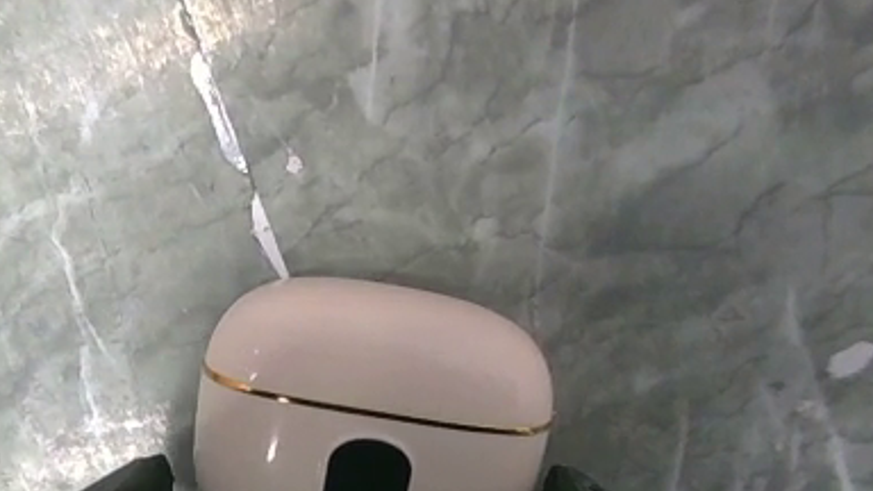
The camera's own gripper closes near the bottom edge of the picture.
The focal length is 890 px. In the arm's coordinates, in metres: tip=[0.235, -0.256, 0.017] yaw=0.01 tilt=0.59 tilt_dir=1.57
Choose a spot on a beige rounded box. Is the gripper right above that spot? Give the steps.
Beige rounded box: at (376, 417)
Going straight down, the gripper lands at: (355, 484)
Error right in the picture ≈ 0.004 m
Error up in the picture ≈ 0.018 m
Picture right, in the arm's axes = (cos(yaw), sin(yaw)) = (cos(0.01), sin(0.01)) = (1.000, 0.010)
Picture up, in the arm's axes = (-sin(yaw), cos(yaw)) = (-0.010, 1.000)
Move = error right × picture right + error up × picture up = 0.004 × (1.000, 0.010) + 0.018 × (-0.010, 1.000) = (0.004, 0.018) m
Goal = tip + move = (0.235, -0.256) + (0.004, 0.018) = (0.239, -0.238) m
Length of the move = √(0.004² + 0.018²) = 0.018 m
Lined up (within 0.02 m)? 0.018 < 0.02, so yes
